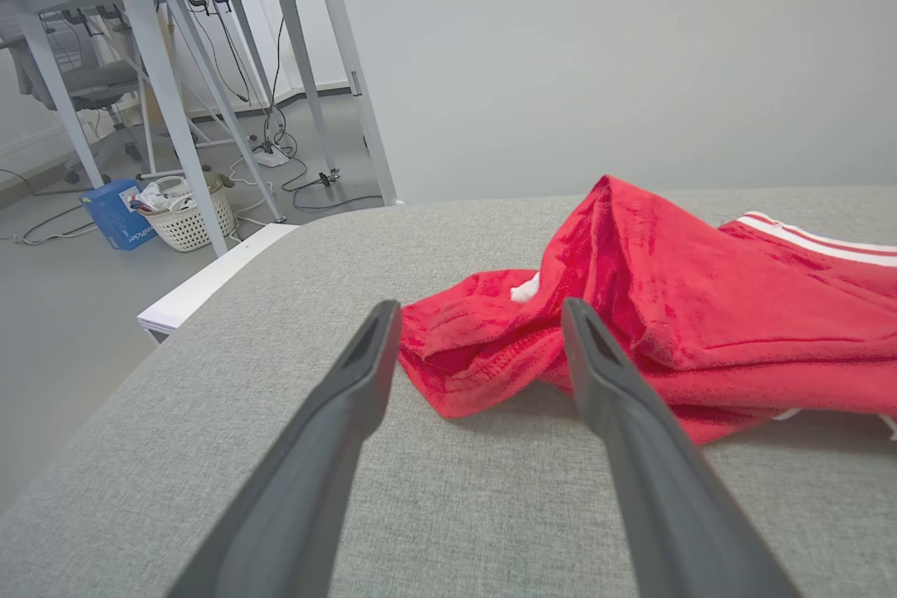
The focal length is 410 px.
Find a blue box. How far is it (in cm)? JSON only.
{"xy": [127, 229], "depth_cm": 127.1}
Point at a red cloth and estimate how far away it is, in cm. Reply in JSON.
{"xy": [769, 318], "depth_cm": 16.6}
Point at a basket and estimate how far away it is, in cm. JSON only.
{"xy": [178, 225], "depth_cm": 117.1}
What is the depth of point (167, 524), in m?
0.184
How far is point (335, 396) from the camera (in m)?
0.075
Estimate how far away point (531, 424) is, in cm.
19.1
